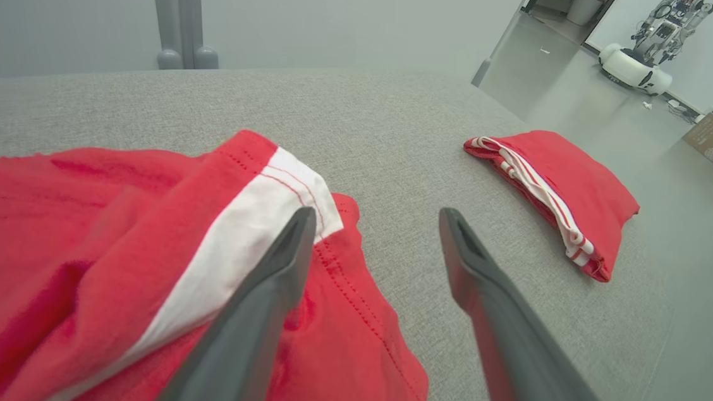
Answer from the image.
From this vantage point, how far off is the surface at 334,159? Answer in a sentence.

Measured from the camera, the surface at 334,159 is 0.264 metres away.

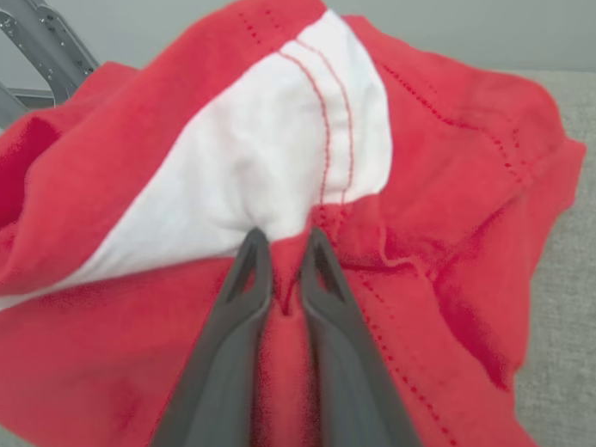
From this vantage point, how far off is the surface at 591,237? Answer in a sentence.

Measured from the camera, the surface at 591,237 is 0.141 metres away.

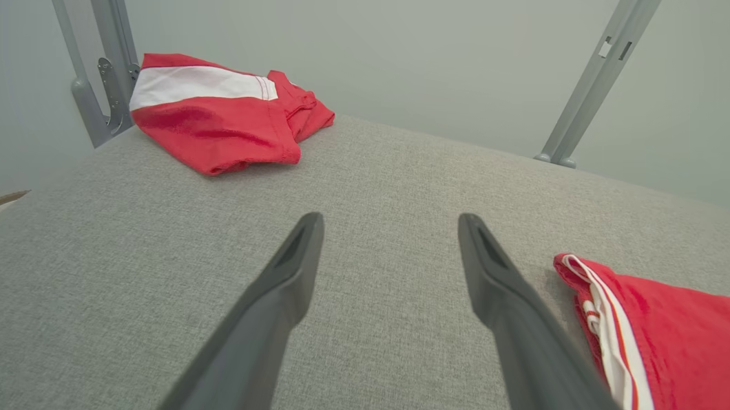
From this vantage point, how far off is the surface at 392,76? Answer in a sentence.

Measured from the camera, the surface at 392,76 is 0.704 metres away.

